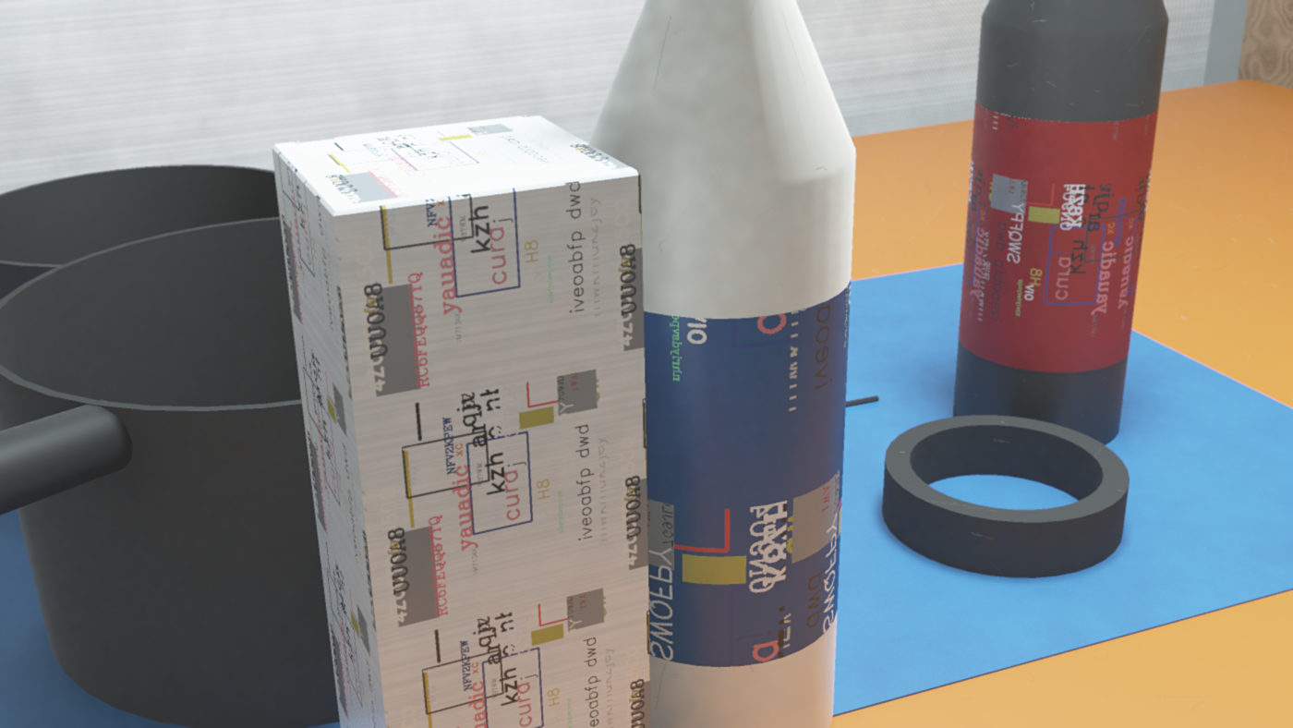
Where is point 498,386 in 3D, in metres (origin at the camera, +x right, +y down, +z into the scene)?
(-0.035, 0.005, 0.338)

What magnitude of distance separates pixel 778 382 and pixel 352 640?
134mm

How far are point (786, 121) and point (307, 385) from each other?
144mm

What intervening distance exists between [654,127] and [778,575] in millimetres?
135

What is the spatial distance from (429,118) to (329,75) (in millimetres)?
85

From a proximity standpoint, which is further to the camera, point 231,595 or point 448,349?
point 231,595

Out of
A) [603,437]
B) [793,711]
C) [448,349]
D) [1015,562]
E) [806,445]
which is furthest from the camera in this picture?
[1015,562]

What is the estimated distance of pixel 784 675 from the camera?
43.0 centimetres

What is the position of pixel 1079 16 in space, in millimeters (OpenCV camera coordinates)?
(172, -138, 569)

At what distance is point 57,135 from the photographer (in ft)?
3.221

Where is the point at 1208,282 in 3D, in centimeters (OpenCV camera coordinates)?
(33.3, -4.8, 84.9)

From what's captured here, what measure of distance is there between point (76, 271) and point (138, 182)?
22.6 cm

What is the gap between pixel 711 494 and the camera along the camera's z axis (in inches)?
15.81

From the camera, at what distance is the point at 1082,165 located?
58.8cm

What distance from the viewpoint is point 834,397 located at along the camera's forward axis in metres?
0.409

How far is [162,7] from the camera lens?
3.230 feet

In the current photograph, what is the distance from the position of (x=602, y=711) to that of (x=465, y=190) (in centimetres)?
15.0

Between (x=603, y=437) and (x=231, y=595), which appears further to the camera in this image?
(x=231, y=595)

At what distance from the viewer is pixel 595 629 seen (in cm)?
37.5

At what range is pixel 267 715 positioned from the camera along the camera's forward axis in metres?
0.462

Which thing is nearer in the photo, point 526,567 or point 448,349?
point 448,349

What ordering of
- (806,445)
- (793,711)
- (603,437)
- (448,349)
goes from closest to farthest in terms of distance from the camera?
(448,349) → (603,437) → (806,445) → (793,711)

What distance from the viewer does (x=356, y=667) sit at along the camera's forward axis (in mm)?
386
